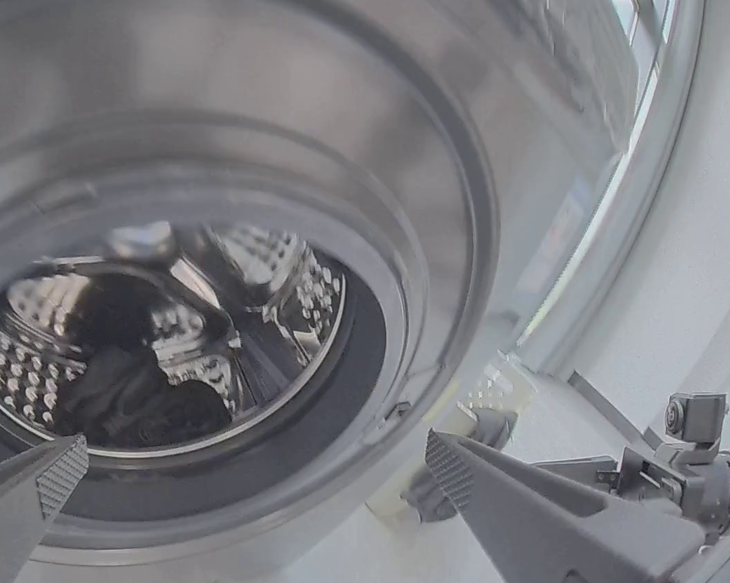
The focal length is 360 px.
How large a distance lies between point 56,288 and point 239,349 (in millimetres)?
280

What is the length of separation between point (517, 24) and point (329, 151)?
111 millimetres

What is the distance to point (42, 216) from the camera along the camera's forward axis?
0.083 m

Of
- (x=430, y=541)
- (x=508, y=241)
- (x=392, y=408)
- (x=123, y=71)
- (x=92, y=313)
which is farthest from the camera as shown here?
(x=430, y=541)

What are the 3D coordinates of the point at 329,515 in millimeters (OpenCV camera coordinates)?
(-29, 281, 415)

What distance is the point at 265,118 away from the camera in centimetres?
11.5

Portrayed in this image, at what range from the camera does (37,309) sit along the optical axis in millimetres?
333

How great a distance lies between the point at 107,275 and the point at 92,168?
381 mm

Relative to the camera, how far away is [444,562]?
736 mm

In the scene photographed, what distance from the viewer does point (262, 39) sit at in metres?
0.096

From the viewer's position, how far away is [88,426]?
305 millimetres

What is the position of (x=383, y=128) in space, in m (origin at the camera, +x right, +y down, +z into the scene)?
(0.011, -0.068, 0.145)

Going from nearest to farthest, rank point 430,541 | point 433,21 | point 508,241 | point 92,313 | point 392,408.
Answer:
point 433,21, point 508,241, point 392,408, point 92,313, point 430,541

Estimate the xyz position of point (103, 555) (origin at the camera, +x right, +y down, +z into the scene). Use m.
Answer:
(-0.216, 0.257, 0.228)

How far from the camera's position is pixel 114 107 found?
82 millimetres

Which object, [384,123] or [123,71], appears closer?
[123,71]

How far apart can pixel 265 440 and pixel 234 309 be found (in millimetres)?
261

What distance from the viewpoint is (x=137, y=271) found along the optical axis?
1.292ft

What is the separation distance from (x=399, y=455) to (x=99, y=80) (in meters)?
0.417

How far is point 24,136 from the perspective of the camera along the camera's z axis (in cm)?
6.9

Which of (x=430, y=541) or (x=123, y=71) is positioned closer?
(x=123, y=71)

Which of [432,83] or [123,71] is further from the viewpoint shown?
[432,83]

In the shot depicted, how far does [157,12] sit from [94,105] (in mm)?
35
